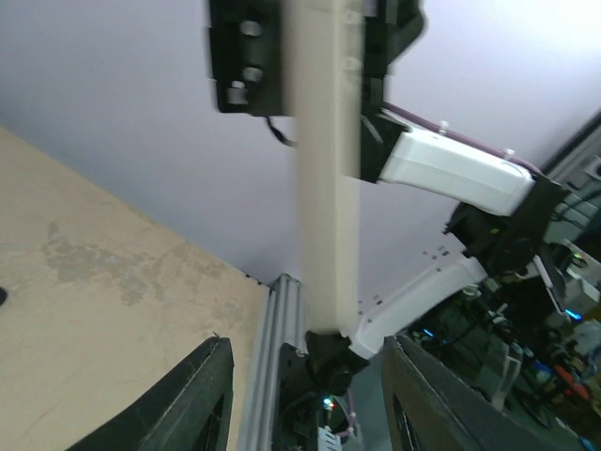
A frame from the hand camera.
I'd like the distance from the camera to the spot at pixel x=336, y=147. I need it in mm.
86 millimeters
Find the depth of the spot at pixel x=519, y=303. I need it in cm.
154.8 centimeters
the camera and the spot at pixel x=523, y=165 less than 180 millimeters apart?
nope
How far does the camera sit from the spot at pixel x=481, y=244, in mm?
422 millimeters
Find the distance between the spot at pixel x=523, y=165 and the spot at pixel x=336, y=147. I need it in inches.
15.5 inches
